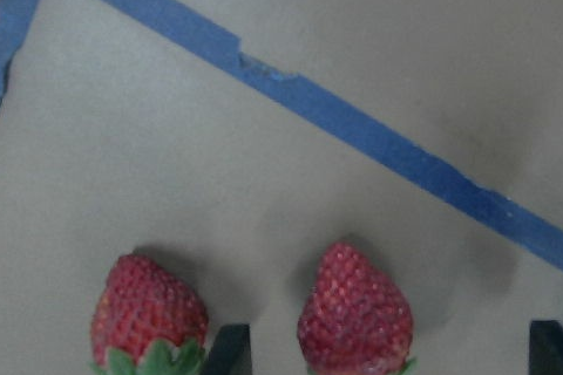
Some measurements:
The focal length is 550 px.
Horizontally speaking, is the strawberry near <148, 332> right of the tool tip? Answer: No.
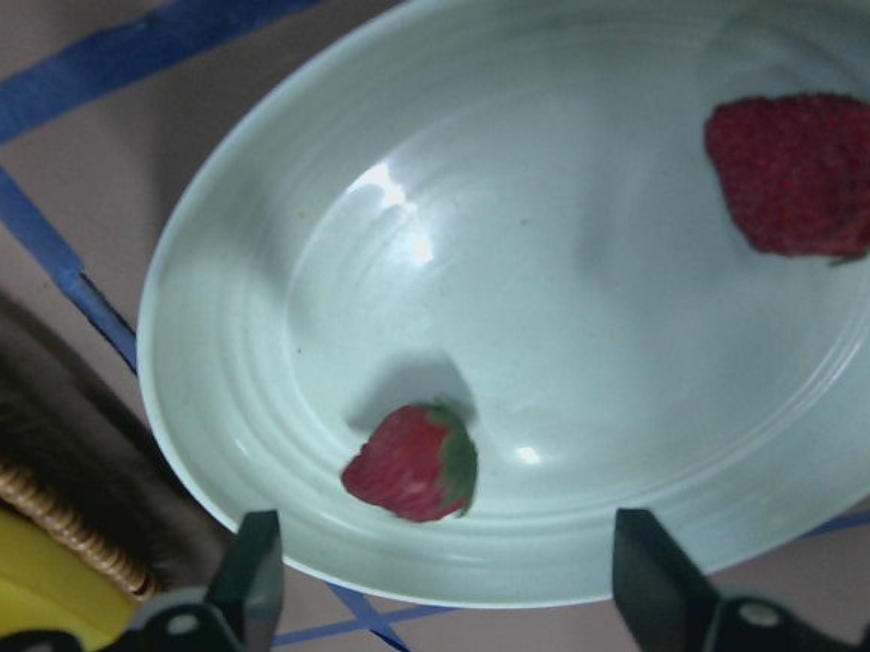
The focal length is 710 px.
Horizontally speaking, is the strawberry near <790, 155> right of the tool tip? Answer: Yes.
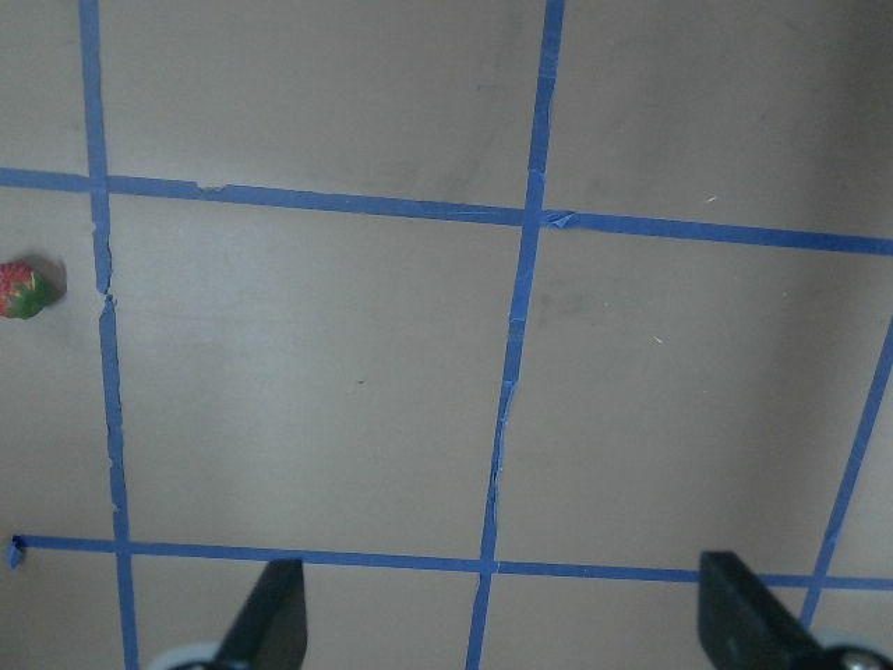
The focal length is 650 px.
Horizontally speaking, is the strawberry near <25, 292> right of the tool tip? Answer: No.
